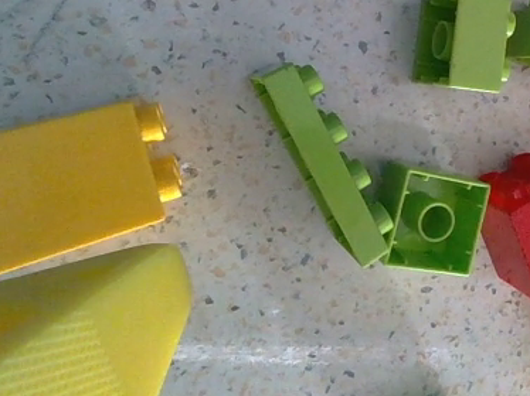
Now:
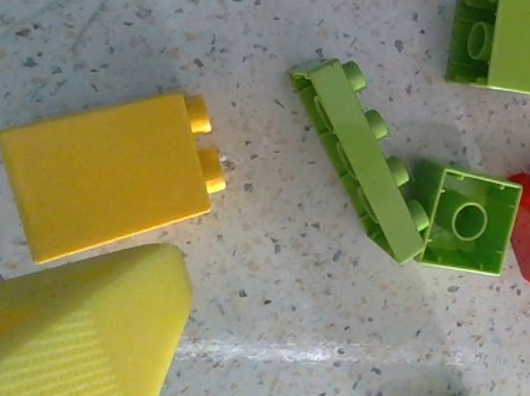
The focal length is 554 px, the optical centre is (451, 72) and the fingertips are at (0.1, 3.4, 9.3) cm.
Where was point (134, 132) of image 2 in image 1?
[83, 142]
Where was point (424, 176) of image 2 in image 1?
[391, 177]
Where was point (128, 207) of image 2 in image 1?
[79, 217]
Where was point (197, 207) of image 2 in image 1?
[152, 215]
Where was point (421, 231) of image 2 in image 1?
[385, 233]
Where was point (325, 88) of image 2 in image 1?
[280, 92]
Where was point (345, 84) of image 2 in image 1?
[300, 88]
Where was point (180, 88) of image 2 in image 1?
[138, 96]
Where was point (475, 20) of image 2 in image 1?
[438, 19]
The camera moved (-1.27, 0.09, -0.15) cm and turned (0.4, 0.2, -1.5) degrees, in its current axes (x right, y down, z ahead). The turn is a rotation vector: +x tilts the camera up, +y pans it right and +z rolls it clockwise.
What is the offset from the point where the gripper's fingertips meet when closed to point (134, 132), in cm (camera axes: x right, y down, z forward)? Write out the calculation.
In image 1: (83, 142)
Lens distortion: small
Corrected for the turn = (83, 142) rotated by (-0.4, -0.2, 1.5) degrees = (78, 136)
Parallax in x = 78 − 134 = -56 px
Pixels from centre = 78 − 451 = -373 px
Depth = (focal length × move right − pixels from centre × move ahead) / parallax = (554 × (-1.27) − (-373) × (-0.15)) / (-56) = (-703.58 − 55.95) / (-56) = -759.53 / (-56) = 13.6 cm
Right of the camera = (x − centre x) × depth / focal length = (134 − 451) × 13.6 / 554 = -7.8 cm
Down from the camera = (y − centre y) × depth / focal length = (132 − 72) × 13.6 / 554 = 1.5 cm
From the fingertips = (right, down, depth) − fingertips = (-7.8, 1.5, 13.6) − (0.1, 3.4, 9.3) = (-7.9, -1.9, 4.3) cm
Would the fingertips close on that exact spot? no
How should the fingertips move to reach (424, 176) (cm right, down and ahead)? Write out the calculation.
In image 1: (391, 177)
Lens distortion: small
Corrected for the turn = (391, 177) rotated by (-0.4, -0.2, 1.5) degrees = (386, 179)
Parallax in x = 386 − 424 = -38 px
Pixels from centre = 386 − 451 = -65 px
Depth = (focal length × move right − pixels from centre × move ahead) / parallax = (554 × (-1.27) − (-65) × (-0.15)) / (-38) = (-703.58 − 9.75) / (-38) = -713.33 / (-38) = 18.8 cm
Right of the camera = (x − centre x) × depth / focal length = (424 − 451) × 18.8 / 554 = -0.9 cm
Down from the camera = (y − centre y) × depth / focal length = (176 − 72) × 18.8 / 554 = 3.5 cm
From the fingertips = (right, down, depth) − fingertips = (-0.9, 3.5, 18.8) − (0.1, 3.4, 9.3) = (-1.0, 0.1, 9.5) cm
Would the fingertips close on that exact spot? no
